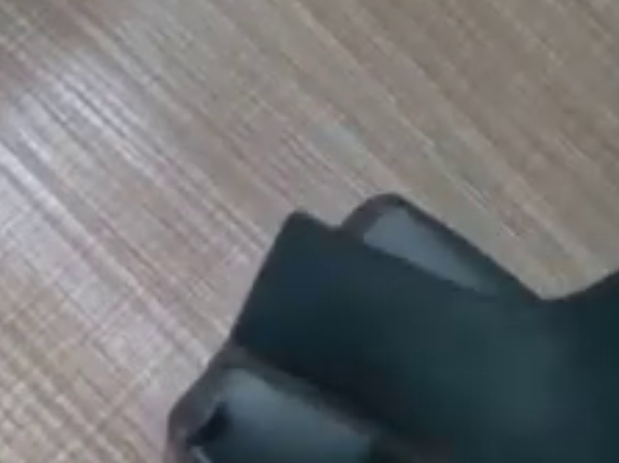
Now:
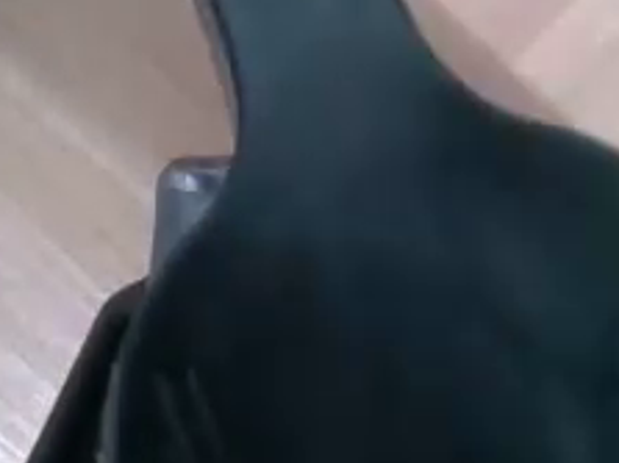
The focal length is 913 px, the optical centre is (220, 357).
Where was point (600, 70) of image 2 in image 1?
out of view
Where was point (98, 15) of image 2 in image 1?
out of view
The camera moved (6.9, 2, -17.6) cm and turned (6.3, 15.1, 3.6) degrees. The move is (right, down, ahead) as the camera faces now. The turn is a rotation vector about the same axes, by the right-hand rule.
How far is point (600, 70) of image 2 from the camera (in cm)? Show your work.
In image 1: out of view, so can't triangulate
Depth by eye ≈ 44.2 cm
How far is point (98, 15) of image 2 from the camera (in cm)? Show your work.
In image 1: out of view, so can't triangulate
Depth by eye ≈ 41.4 cm
